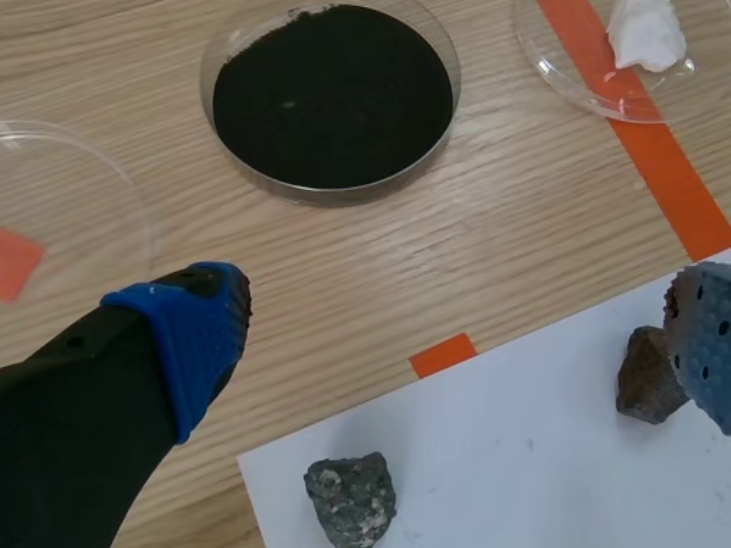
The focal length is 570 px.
Q: How far into the scene is the dark stone located at (353, 501), counting from the camera? (in centimeters) Use a full sentence.
A: Relative to the camera, the dark stone located at (353, 501) sits at a depth of 13.9 cm.
Q: checking depth order, the spot at (400, 363) or the spot at (725, 26) nearer the camera? Use a full sentence.
A: Comparing the spot at (400, 363) with the spot at (725, 26), the nearer to the camera is the spot at (400, 363).
Q: If I'm looking through this camera, how far away is the spot at (74, 423)? (in centimeters) Use a full sentence.
A: The spot at (74, 423) lies at roughly 7.4 cm from the camera.
Q: please estimate depth for the spot at (402, 453)
(in centimeters) Use a full sentence.
A: Along the camera's viewing axis, the spot at (402, 453) is 16.1 cm out.
